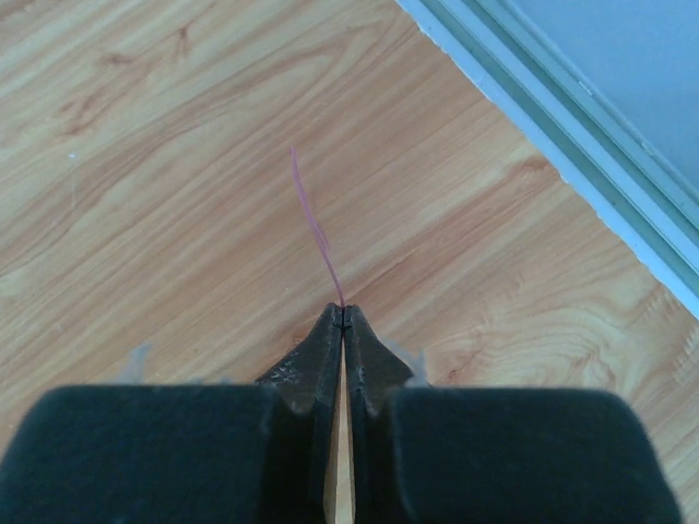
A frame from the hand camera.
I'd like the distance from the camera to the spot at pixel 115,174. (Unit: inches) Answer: roughly 8.6 inches
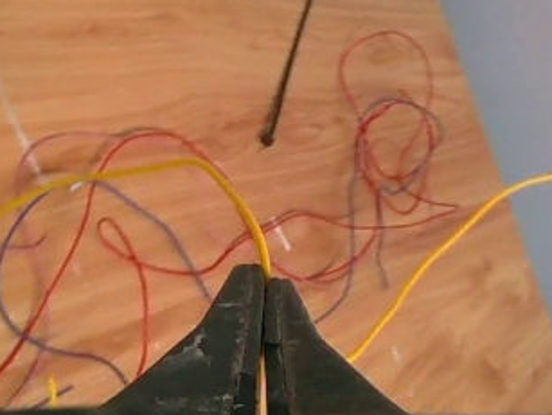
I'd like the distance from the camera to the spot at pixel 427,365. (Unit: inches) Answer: roughly 22.4 inches
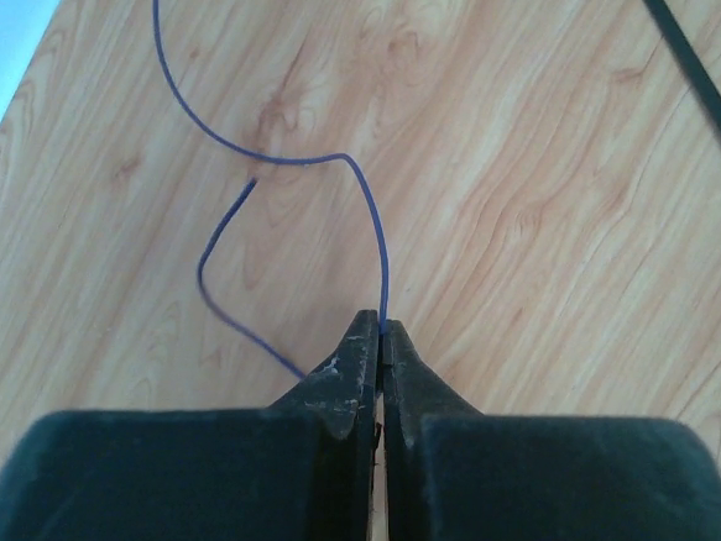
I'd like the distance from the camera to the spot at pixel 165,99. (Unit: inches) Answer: roughly 8.2 inches
